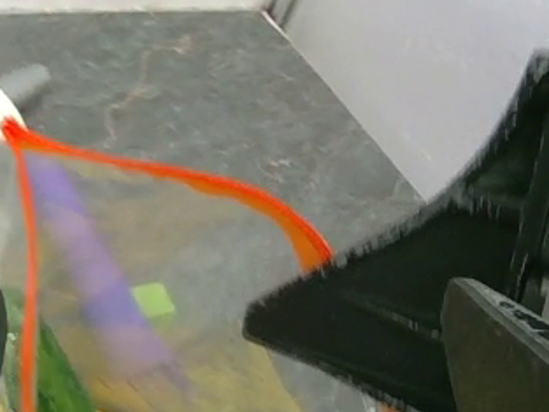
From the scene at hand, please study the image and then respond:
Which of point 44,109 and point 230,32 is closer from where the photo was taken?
point 44,109

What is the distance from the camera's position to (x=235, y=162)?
66.7 centimetres

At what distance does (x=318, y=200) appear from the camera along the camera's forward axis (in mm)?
676

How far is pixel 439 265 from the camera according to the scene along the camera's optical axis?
206mm

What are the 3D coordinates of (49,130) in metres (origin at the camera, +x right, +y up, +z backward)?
(-0.182, 0.061, -0.603)

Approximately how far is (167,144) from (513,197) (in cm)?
48.0

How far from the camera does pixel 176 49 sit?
747 mm

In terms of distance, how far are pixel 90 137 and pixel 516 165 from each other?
1.559 feet

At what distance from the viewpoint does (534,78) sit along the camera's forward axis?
7.09 inches

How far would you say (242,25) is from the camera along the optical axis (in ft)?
2.73

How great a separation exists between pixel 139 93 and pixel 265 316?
481 mm

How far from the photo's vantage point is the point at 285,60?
814mm

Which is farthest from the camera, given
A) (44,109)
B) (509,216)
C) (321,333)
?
(44,109)

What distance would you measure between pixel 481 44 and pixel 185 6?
0.32 metres

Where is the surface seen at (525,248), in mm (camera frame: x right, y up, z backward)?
(58, -10, -181)

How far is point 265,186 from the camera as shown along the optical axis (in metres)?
0.66

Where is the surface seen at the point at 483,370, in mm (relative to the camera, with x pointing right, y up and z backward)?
(35, -28, -129)

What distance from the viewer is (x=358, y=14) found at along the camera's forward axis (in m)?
0.82

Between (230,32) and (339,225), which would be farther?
(230,32)

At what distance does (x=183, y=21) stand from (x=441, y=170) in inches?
12.07

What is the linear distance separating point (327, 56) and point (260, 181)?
0.864 feet

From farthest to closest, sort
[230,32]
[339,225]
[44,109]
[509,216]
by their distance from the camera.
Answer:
[230,32], [339,225], [44,109], [509,216]

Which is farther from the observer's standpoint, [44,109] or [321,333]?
[44,109]
